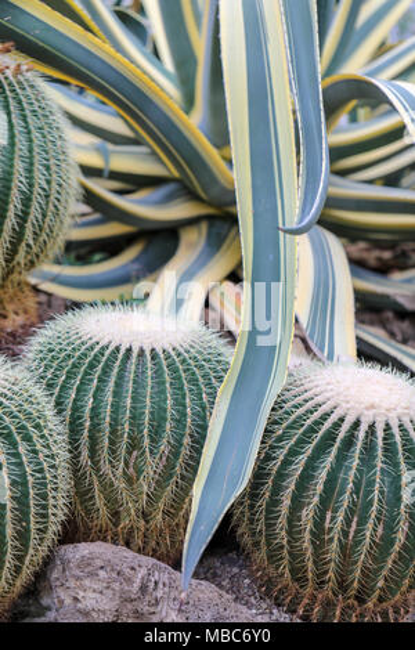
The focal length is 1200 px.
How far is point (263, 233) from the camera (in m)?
1.61
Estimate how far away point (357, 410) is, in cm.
150.7
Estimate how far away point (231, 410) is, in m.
1.47
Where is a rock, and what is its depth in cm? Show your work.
Position in the image: (121, 589)
Opposite edges: (38, 584), (259, 617)
Size in pixels = sqrt((259 - 38)^2 + (617 - 584)^2) = 223 px
Physical size ≈ 27.0 cm
Depth = focal length * physical size / size in pixels = 1200 * 27.0 / 223 = 145.3 cm
